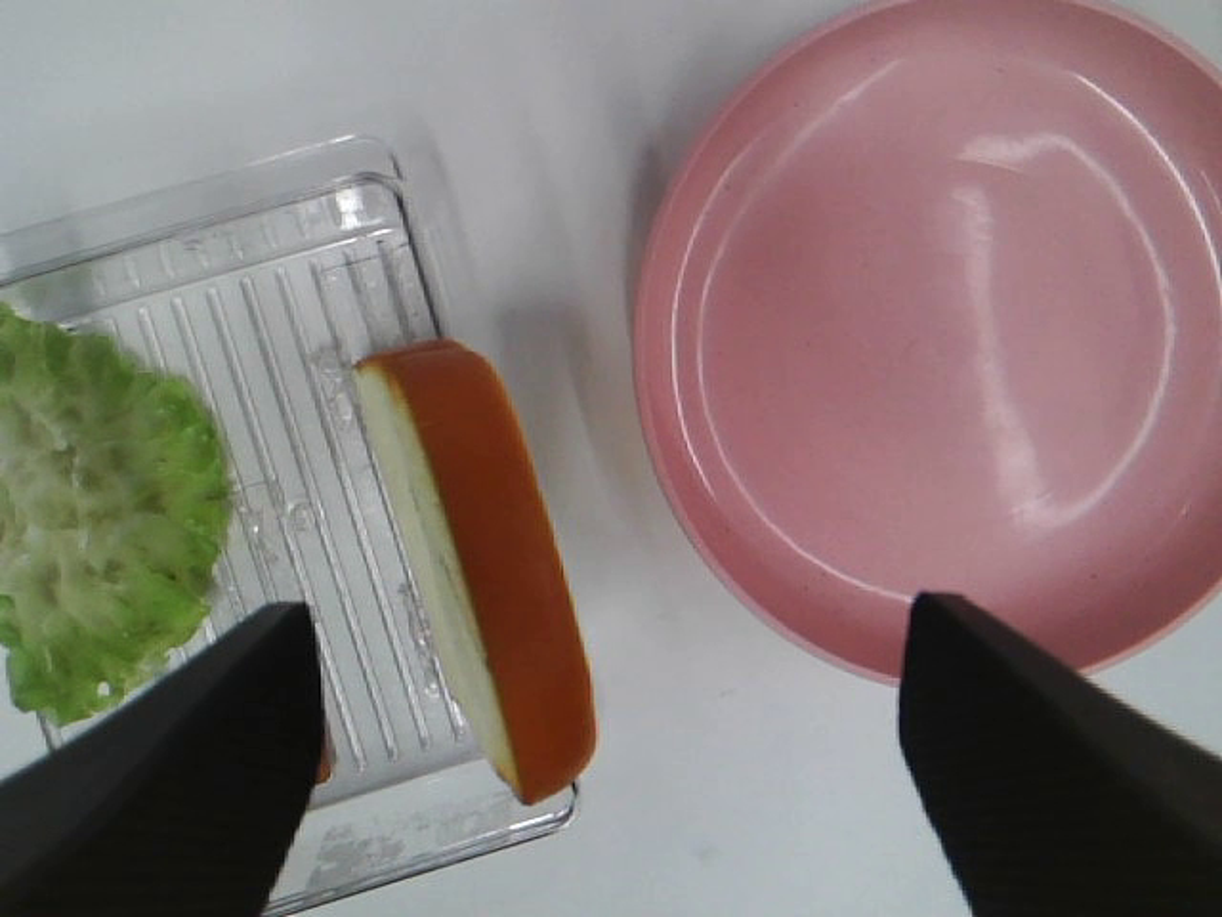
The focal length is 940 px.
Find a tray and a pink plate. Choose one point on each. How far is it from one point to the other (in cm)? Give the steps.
Tray: at (252, 281), depth ~ 29.8 cm
Pink plate: at (930, 300), depth ~ 30.4 cm
Gap across the image ~ 21.6 cm
Depth gap = 30.4 - 29.8 = 0.6 cm
Total distance = sqrt(gap across the image**2 + depth gap**2) = sqrt(21.6**2 + 0.6**2) = 21.6 cm
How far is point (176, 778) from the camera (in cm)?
8.4
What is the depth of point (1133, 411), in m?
0.307
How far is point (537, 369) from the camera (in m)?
0.305
